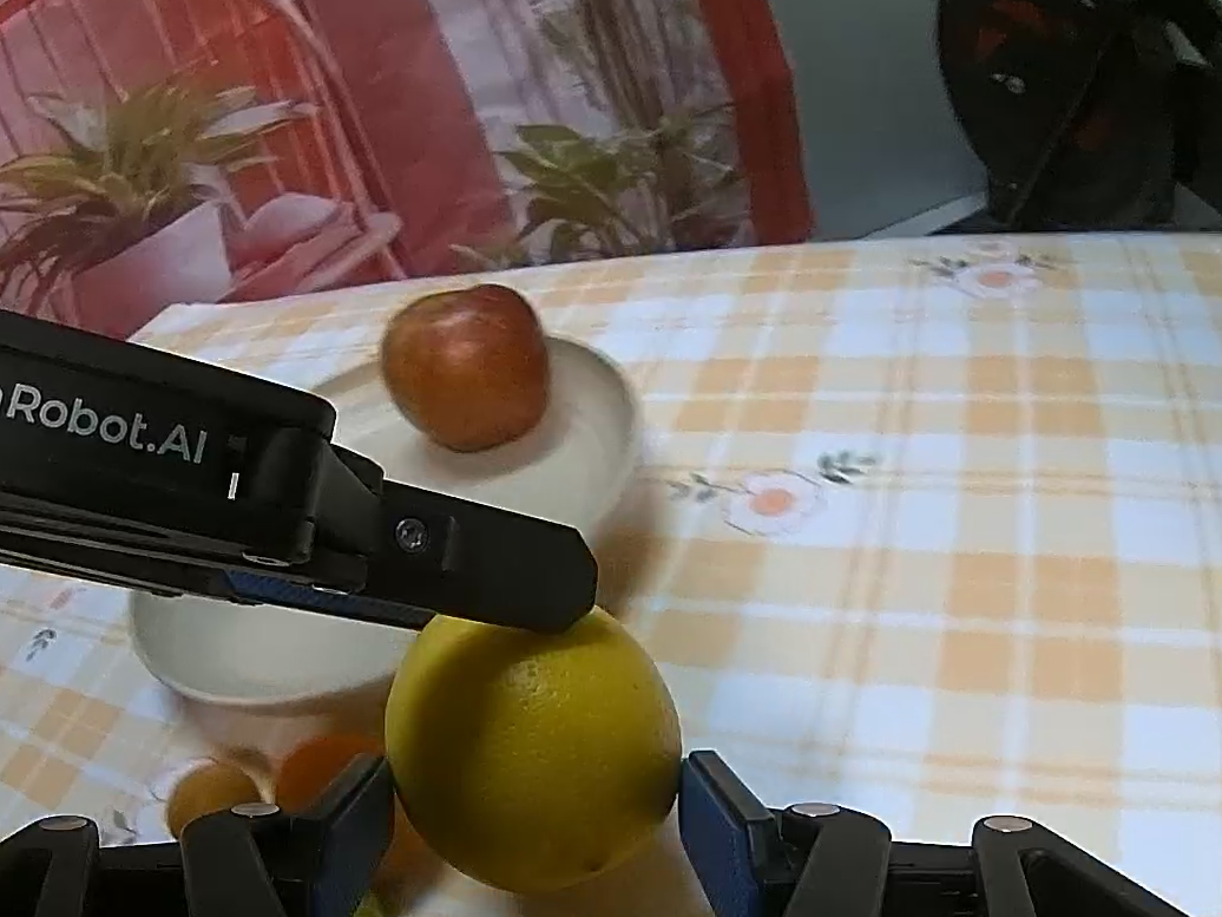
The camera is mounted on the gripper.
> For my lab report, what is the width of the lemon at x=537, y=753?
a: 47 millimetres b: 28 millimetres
a
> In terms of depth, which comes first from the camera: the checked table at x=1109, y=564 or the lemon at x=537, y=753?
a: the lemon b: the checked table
a
